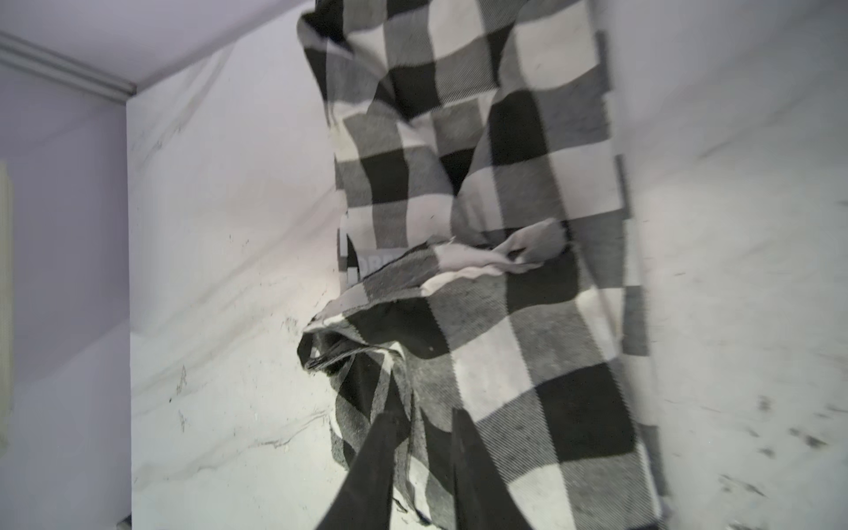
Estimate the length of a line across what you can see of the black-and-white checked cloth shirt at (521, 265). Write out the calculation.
True size ≈ 22.6 cm
Edge pixels: (339, 265), (638, 265)
Size in the image = 638 - 339 = 299 px
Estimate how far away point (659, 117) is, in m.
0.172
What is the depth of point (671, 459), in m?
0.170
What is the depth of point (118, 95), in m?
0.501
